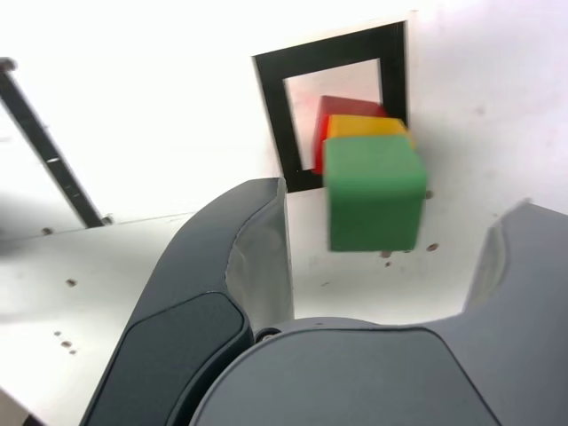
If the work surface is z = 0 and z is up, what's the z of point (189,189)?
0.000m
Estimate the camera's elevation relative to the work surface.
0.245m
